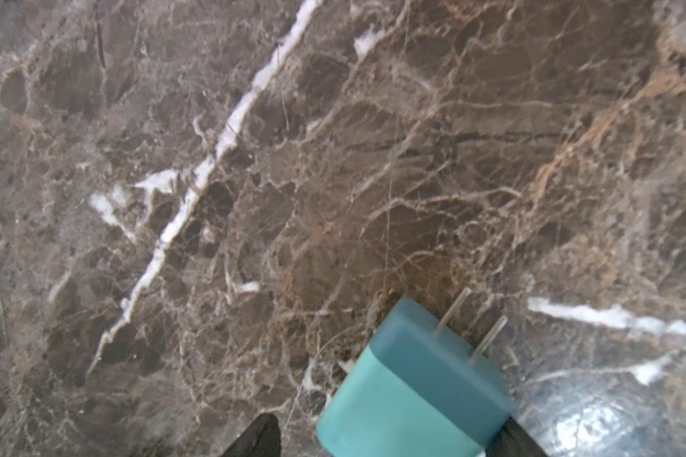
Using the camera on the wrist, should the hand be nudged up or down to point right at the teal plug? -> Up.
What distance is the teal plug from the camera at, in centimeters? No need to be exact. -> Approx. 8 cm.
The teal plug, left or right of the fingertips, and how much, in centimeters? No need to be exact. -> Right 1 cm.
